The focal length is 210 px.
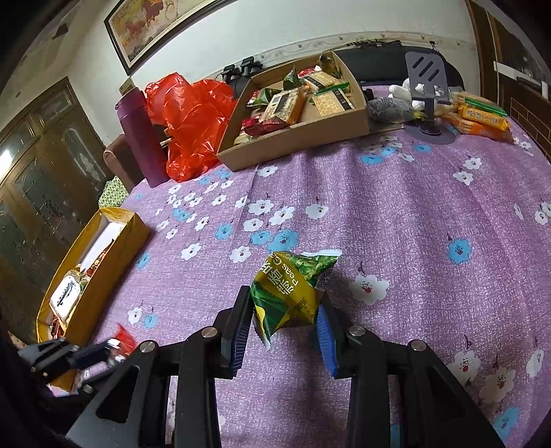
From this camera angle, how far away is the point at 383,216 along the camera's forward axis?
0.158 m

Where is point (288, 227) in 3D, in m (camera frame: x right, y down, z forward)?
(0.006, -0.008, 0.187)

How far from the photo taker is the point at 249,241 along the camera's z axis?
0.638 feet

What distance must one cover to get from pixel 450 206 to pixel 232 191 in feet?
0.800

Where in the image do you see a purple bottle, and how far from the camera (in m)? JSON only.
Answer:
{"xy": [141, 138], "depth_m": 0.323}

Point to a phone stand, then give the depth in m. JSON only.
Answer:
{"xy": [429, 100], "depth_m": 0.194}

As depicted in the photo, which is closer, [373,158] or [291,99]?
[373,158]

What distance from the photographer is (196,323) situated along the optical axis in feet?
0.507

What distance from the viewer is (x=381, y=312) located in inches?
4.53

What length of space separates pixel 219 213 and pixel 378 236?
17.4 cm

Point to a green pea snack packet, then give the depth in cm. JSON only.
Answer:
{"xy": [293, 279], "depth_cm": 10.1}

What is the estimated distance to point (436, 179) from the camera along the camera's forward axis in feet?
0.530

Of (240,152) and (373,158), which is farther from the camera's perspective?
(240,152)

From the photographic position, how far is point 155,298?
0.187 metres

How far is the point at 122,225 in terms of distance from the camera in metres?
0.322

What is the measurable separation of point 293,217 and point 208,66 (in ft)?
6.229

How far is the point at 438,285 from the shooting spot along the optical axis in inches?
4.23

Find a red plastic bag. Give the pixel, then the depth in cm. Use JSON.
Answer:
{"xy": [193, 117], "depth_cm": 29.6}

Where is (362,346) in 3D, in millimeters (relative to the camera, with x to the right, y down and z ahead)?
(31, 41, 68)

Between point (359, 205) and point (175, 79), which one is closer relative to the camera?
point (359, 205)

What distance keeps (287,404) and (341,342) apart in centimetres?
6.7
